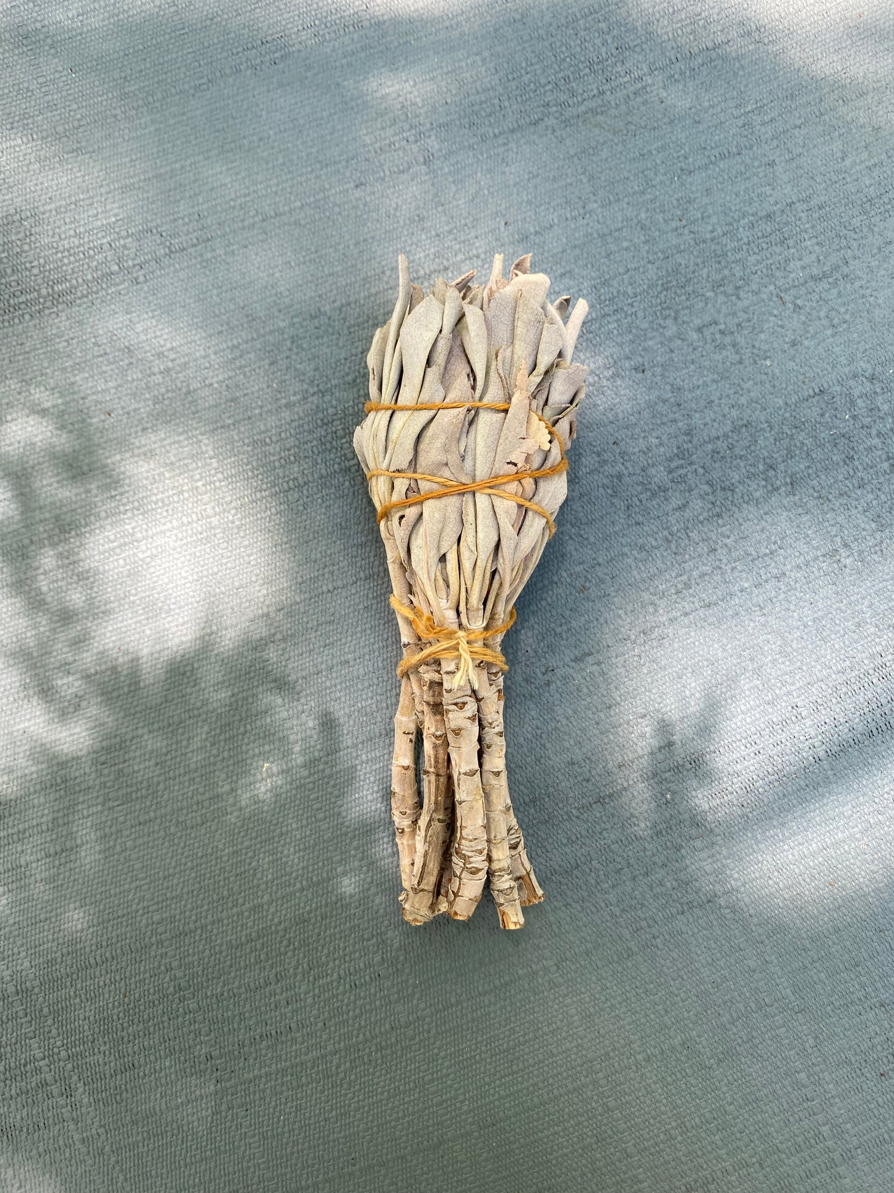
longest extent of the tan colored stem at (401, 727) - 0.073 m
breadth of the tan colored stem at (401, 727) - 0.005 m
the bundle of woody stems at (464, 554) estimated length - 0.122 m
